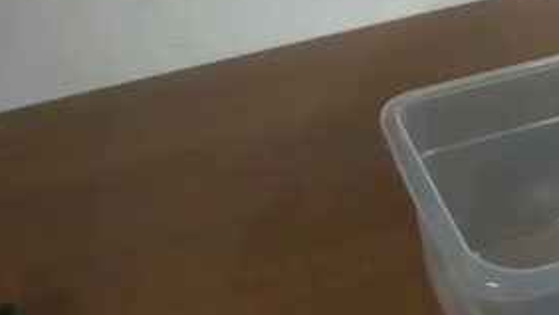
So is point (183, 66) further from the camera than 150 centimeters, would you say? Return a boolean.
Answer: false
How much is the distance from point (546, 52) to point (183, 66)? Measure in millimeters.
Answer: 348 millimeters
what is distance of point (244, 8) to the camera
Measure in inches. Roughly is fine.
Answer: 25 inches
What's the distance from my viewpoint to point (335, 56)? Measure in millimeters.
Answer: 599 millimeters
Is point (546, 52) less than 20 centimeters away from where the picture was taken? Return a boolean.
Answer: false
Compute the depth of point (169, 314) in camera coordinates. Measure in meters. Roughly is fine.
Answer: 0.36 meters
